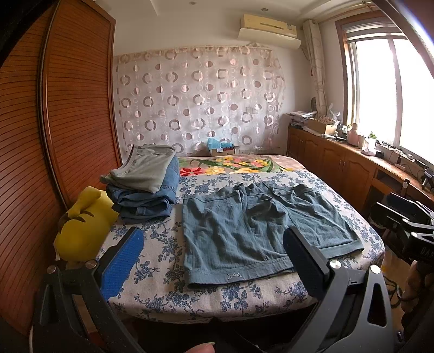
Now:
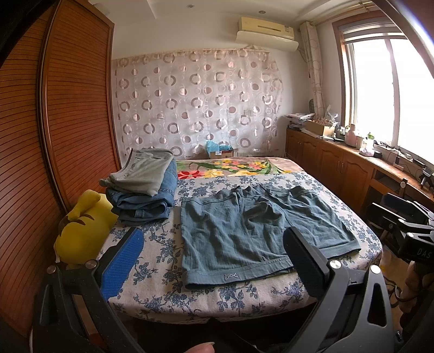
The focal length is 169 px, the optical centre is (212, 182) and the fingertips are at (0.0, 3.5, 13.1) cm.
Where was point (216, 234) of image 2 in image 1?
[219, 232]
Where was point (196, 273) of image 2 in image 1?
[199, 272]
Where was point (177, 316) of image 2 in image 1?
[179, 316]
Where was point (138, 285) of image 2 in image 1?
[139, 285]
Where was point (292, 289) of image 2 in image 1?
[296, 289]
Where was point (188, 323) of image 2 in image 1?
[189, 322]
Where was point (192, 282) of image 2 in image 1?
[194, 281]
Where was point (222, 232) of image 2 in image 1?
[224, 230]
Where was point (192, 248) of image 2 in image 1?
[194, 247]
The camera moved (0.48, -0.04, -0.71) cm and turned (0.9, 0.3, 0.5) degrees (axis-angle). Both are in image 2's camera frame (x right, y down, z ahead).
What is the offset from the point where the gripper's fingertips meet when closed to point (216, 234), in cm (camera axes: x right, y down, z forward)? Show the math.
Match in image 1: (219, 232)
Lens distortion: small
Without the rotation = (219, 232) rotated by (-0.9, -0.3, -0.5) degrees = (219, 235)
Disparity in x = 219 - 216 = 3 px, too small to triangulate
Depth by eye ≈ 33.2 cm
Right of the camera ≈ 0.8 cm
Down from the camera ≈ 10.5 cm
Offset = (right, down, depth) - fingertips = (0.8, 10.5, 33.2) - (0.0, 3.5, 13.1) = (0.8, 7.0, 20.1) cm
Is that point where the fingertips would close? no
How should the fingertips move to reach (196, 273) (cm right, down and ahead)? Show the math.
Match in image 1: (199, 272)
Lens distortion: too large to triangulate
Depth by eye ≈ 23.9 cm
Right of the camera ≈ -2.6 cm
Down from the camera ≈ 14.4 cm
Offset = (right, down, depth) - fingertips = (-2.6, 14.4, 23.9) - (0.0, 3.5, 13.1) = (-2.6, 10.9, 10.8) cm
Is that point where the fingertips would close? no
